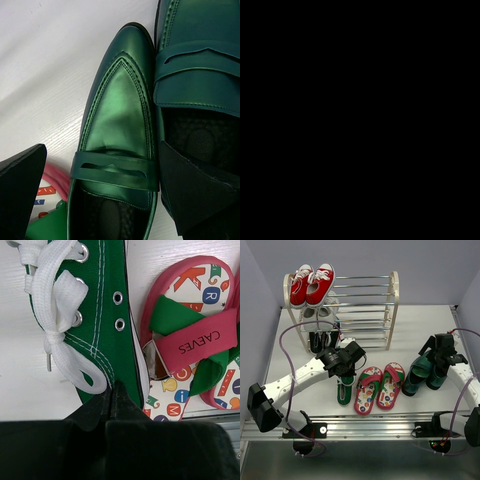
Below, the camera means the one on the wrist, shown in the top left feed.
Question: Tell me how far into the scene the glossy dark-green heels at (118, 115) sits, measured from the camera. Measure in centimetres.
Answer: 20.6

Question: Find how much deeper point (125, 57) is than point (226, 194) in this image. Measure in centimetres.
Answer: 12.9

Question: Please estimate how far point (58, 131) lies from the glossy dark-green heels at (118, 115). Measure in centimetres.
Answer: 11.6

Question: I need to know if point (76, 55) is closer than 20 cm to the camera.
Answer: nope

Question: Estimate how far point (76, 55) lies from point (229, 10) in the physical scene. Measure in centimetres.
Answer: 17.6

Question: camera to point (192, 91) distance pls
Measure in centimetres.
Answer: 15.1

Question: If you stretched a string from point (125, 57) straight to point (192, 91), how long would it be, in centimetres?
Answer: 7.7

